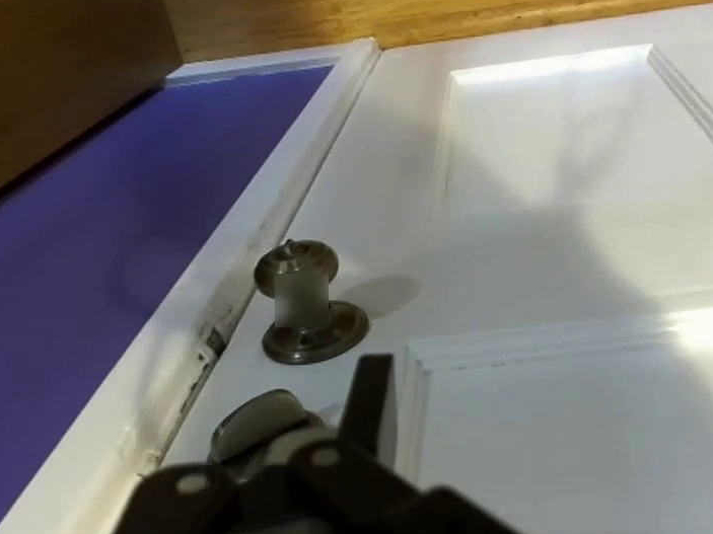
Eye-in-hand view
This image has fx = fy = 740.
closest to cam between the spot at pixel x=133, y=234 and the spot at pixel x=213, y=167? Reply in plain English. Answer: The nearer one is the spot at pixel x=133, y=234.
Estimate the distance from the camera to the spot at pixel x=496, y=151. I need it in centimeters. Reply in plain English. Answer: Close to 80.8 cm.
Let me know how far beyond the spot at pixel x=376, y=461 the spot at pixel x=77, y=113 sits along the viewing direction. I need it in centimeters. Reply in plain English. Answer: That's about 96.4 cm.
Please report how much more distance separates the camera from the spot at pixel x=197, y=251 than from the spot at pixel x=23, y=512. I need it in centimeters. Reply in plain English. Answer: The spot at pixel x=197, y=251 is 29.5 cm farther back.
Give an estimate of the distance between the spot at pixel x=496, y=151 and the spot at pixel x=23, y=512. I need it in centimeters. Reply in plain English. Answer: Just about 58.7 cm.
